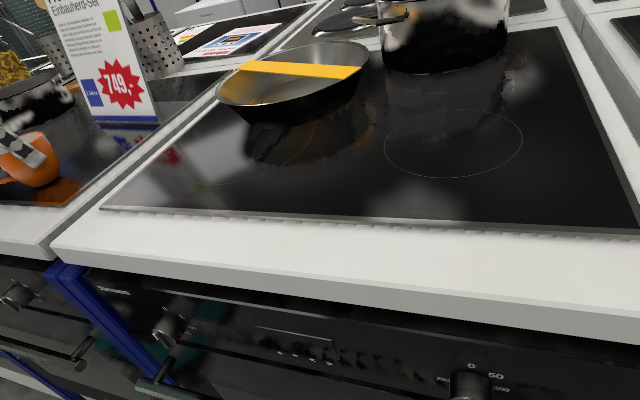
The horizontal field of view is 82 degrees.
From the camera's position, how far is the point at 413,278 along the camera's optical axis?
0.934 feet

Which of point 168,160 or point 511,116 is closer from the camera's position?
point 511,116

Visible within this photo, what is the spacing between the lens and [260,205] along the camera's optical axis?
15.74 inches

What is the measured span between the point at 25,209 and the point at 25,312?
22.6 centimetres

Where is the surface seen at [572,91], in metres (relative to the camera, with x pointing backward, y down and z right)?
(-0.435, -0.128, 0.299)

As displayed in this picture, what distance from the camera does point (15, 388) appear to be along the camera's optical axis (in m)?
1.43

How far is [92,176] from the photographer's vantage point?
563 millimetres

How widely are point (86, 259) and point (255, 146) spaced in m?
0.25

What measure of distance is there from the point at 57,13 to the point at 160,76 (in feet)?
0.97

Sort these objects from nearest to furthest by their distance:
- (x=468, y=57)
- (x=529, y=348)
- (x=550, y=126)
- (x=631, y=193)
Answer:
(x=529, y=348) < (x=631, y=193) < (x=550, y=126) < (x=468, y=57)

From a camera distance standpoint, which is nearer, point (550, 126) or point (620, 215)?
point (620, 215)

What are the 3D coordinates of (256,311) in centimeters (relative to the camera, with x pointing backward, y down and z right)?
(-37.0, 11.2, -6.4)

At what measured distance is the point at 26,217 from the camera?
517mm

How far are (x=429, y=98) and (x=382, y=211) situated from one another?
239mm

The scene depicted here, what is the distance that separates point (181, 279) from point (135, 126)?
0.43 metres

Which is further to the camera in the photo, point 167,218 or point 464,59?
point 464,59

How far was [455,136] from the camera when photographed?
418 mm

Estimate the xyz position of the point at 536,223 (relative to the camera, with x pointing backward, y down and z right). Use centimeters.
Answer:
(-29.3, 1.9, 17.2)

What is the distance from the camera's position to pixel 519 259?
0.28 m

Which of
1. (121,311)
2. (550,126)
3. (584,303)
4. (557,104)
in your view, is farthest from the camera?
(121,311)

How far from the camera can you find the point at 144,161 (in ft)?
1.99

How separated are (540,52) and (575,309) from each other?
0.45 m

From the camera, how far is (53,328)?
2.137 ft
